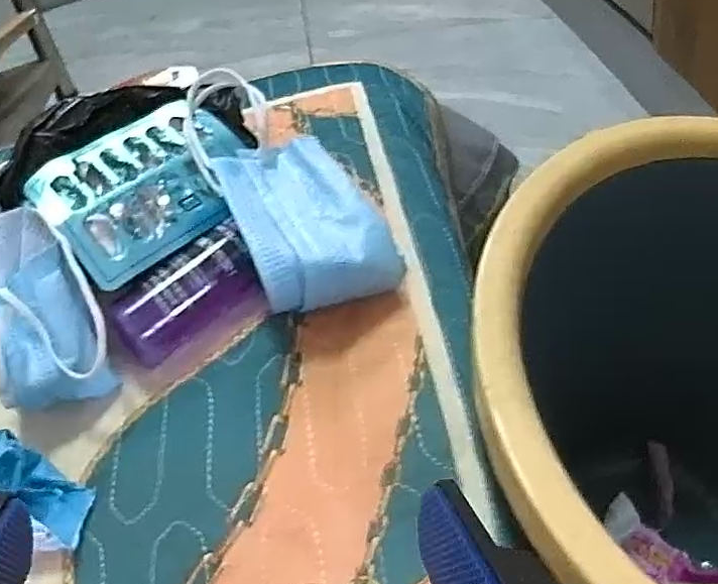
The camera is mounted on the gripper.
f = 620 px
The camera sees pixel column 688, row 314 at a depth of 31.9 cm.
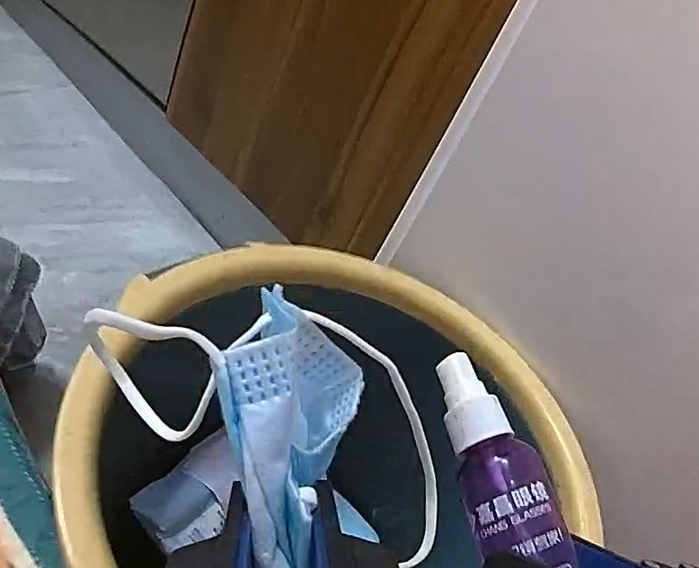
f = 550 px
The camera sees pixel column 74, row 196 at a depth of 65.8 cm.
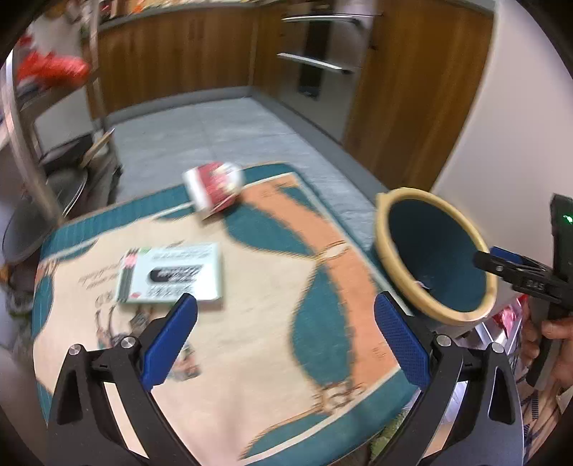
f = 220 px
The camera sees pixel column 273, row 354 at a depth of 19.0 cm.
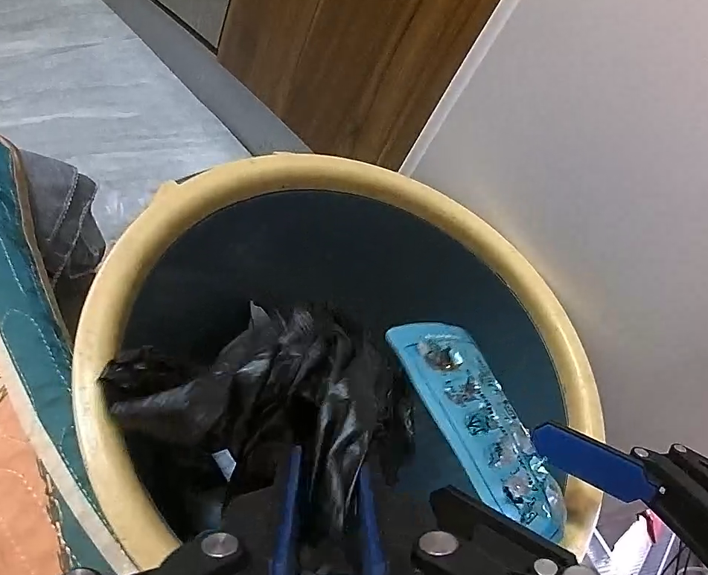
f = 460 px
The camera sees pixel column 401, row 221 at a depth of 27.0 cm.
